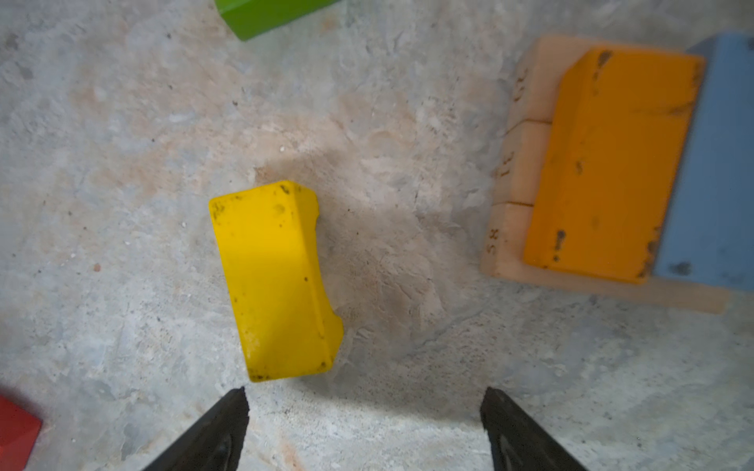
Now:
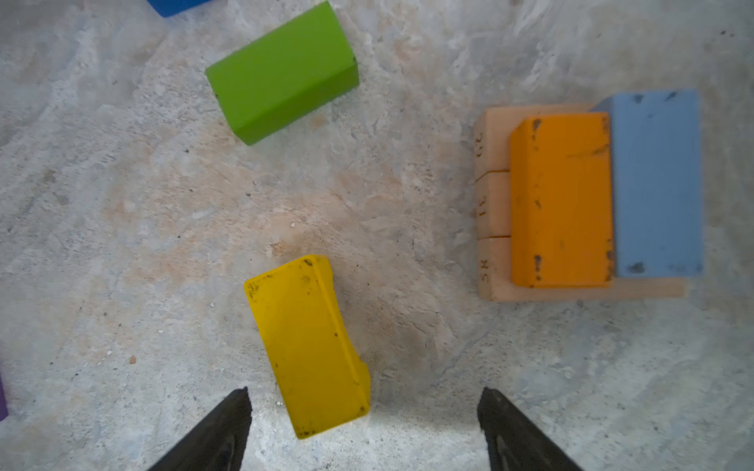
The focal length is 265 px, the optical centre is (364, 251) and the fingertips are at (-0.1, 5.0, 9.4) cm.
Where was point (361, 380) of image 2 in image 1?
[327, 333]
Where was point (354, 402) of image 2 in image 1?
[316, 356]
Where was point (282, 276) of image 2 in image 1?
[253, 200]
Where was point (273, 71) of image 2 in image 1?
out of view
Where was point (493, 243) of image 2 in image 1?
[509, 211]
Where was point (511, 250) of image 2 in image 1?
[529, 222]
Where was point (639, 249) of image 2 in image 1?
[690, 246]
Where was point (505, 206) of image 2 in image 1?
[535, 166]
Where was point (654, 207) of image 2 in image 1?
[726, 197]
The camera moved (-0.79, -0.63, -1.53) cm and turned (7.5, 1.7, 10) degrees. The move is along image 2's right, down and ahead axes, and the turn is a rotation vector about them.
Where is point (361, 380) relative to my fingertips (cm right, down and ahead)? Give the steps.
Match in image 1: (327, 333)
Lens distortion: small
With the camera's turn undone = (327, 333) rotated by (-7.5, -1.7, -10) degrees = (336, 379)
Shift in x = 336 − 361 = -25 px
Pixels from centre = 336 − 364 = -28 px
Depth = (focal length × move right − pixels from centre × move ahead) ÷ shift = (265 × (-0.79) − (-28) × (-1.53)) ÷ (-25) = (-209.35 − 42.84) ÷ (-25) = -252.19 ÷ (-25) = 10.1 cm
Right of the camera ≈ -0.1 cm
Down from the camera ≈ 4.5 cm
From the fingertips = (right, down, depth) − fingertips = (-0.1, 4.5, 10.1) − (-0.1, 5.0, 9.4) = (0.0, -0.5, 0.7) cm
Between the fingers? maybe
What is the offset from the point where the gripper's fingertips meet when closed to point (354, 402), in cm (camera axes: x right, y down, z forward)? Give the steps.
Match in image 1: (316, 356)
Lens distortion: small
With the camera's turn undone = (316, 356) rotated by (-7.5, -1.7, -10) degrees = (328, 407)
Shift in x = 328 − 354 = -26 px
Pixels from centre = 328 − 364 = -36 px
Depth = (focal length × move right − pixels from centre × move ahead) ÷ shift = (265 × (-0.79) − (-36) × (-1.53)) ÷ (-26) = (-209.35 − 55.08) ÷ (-26) = -264.43 ÷ (-26) = 10.2 cm
Right of the camera ≈ -0.4 cm
Down from the camera ≈ 5.4 cm
From the fingertips = (right, down, depth) − fingertips = (-0.4, 5.4, 10.2) − (-0.1, 5.0, 9.4) = (-0.3, 0.4, 0.8) cm
Between the fingers? maybe
